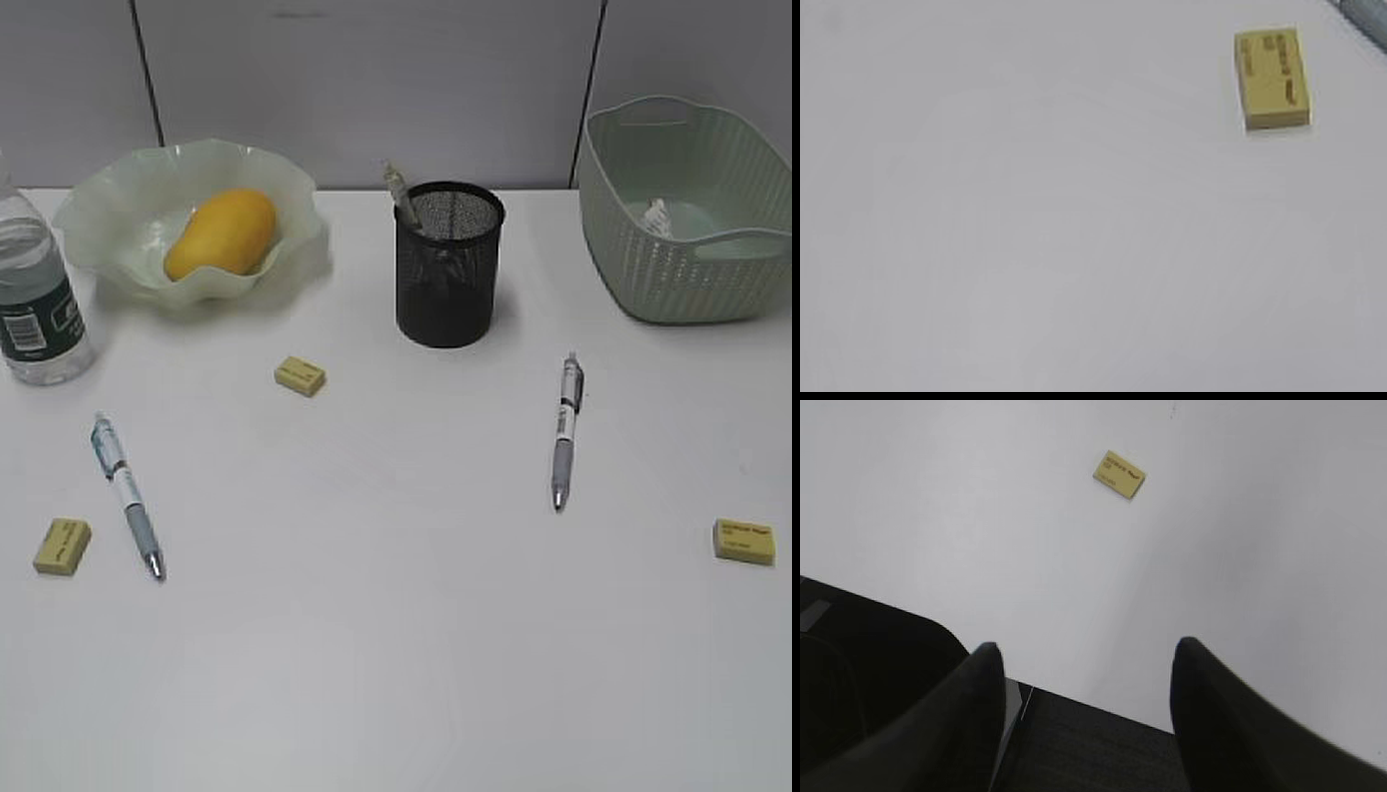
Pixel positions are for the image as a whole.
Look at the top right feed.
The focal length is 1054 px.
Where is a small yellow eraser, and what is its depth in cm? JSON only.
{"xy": [1272, 82], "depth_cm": 35.3}
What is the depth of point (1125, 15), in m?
0.372
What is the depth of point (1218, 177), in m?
0.352
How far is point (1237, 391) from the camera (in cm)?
32.6
